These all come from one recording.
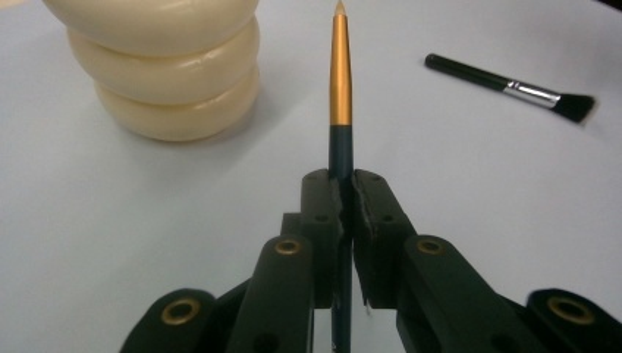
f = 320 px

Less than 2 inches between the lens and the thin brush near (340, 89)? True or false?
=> false
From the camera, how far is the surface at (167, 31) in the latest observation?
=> Looks like 5.5 inches.
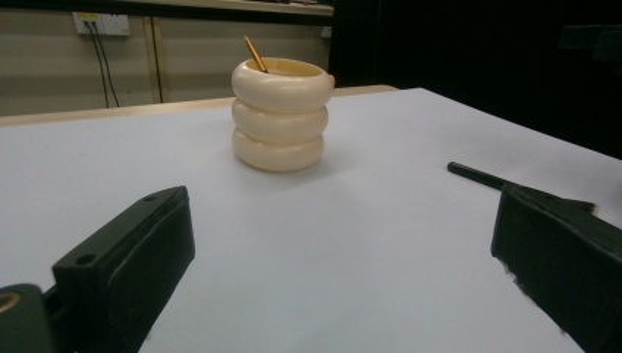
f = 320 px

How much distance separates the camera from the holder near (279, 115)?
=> I'd say 11.8 inches.
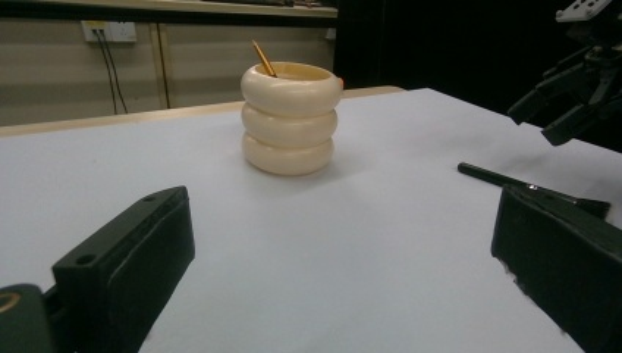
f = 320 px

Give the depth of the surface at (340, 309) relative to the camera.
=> 7.9 inches from the camera.
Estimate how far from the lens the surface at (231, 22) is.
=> Looks like 44.0 inches.
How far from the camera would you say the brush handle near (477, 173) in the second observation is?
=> 14.6 inches from the camera.
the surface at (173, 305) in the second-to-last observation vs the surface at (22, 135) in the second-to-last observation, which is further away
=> The surface at (22, 135) in the second-to-last observation.
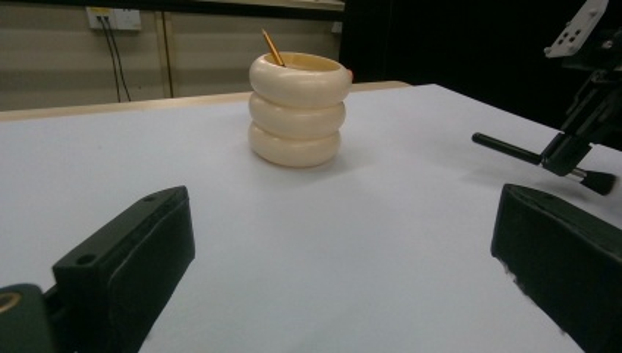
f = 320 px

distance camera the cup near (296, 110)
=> It's roughly 11.7 inches from the lens.
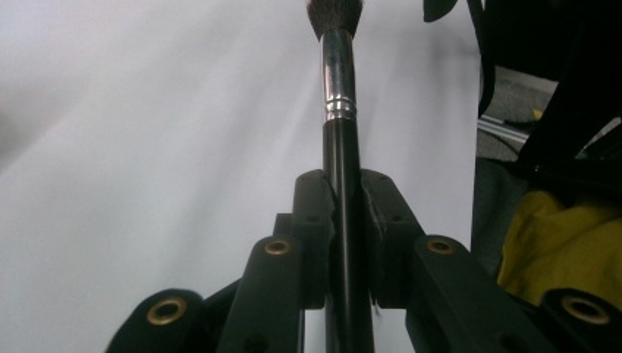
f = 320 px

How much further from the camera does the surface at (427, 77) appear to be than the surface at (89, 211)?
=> 4.4 inches more distance.
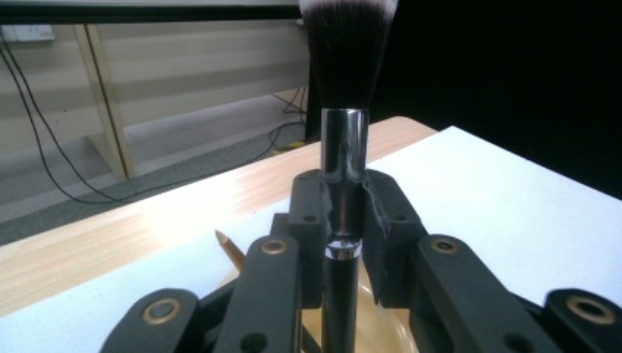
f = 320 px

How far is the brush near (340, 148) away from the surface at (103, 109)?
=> Approximately 52.8 inches.
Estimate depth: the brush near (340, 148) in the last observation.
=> That's 3.6 inches.
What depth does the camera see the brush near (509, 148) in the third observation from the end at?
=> It's 13.7 inches away.
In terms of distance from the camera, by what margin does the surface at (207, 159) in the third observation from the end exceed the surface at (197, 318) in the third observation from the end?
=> The surface at (207, 159) in the third observation from the end sits 5.8 inches further back.
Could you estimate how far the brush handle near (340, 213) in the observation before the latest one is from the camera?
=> Looks like 3.3 inches.
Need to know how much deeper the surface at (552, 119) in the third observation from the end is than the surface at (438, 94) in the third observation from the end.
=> Looks like 9.6 inches.
